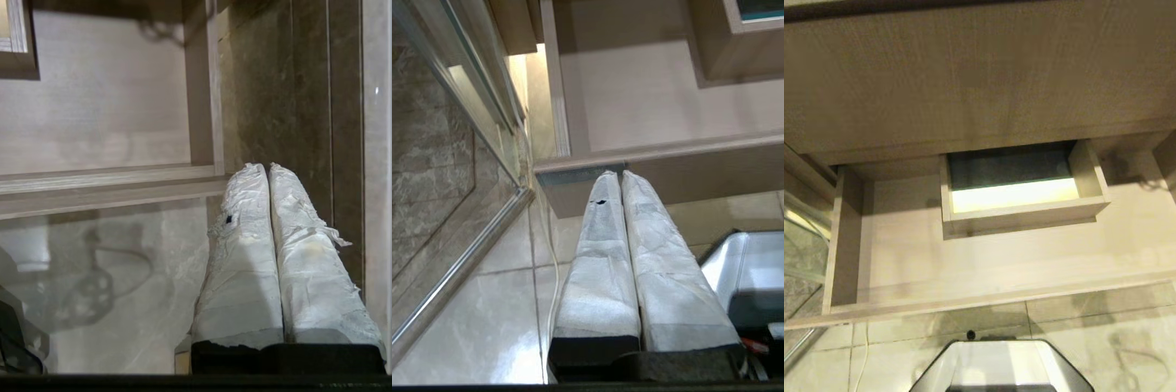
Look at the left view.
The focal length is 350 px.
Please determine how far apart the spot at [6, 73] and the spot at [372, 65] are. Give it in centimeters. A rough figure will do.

55 cm

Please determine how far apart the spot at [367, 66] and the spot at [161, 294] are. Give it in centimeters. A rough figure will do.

78 cm

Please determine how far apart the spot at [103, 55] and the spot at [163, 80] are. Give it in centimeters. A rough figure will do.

11 cm

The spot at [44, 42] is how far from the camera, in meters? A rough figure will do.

0.61 m

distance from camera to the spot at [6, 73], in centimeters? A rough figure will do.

59 cm

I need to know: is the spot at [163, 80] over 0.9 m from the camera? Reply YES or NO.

NO

